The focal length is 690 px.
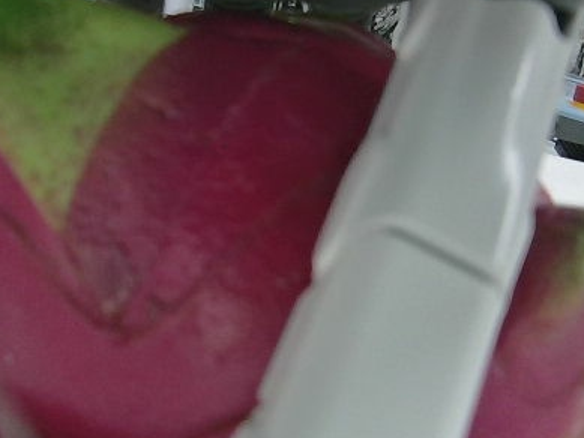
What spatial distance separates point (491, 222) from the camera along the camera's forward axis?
0.068m

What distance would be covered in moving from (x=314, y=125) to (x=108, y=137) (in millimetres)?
27

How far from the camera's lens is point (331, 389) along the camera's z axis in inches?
2.55

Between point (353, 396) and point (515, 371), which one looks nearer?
point (353, 396)

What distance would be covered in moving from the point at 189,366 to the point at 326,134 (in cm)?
3.3

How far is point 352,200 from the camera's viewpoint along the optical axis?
71mm

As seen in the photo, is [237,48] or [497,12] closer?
[497,12]

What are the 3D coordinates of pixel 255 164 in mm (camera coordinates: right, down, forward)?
(-4, -7, 84)

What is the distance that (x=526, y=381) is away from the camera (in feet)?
0.300

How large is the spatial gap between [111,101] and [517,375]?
2.47 inches

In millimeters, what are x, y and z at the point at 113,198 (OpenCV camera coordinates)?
(-23, -3, 87)

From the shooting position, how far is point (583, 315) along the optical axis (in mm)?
92

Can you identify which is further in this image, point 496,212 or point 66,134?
point 66,134

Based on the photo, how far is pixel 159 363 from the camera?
83 mm

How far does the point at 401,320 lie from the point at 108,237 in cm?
3.9

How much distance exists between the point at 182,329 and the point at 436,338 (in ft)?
0.102

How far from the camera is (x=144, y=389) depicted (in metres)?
0.084

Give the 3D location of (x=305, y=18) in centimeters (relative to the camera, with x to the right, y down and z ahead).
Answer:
(0.2, -2.9, 10.0)

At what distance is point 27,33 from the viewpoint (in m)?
0.092

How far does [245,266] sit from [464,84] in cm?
3.2

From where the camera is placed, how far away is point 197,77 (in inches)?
3.51
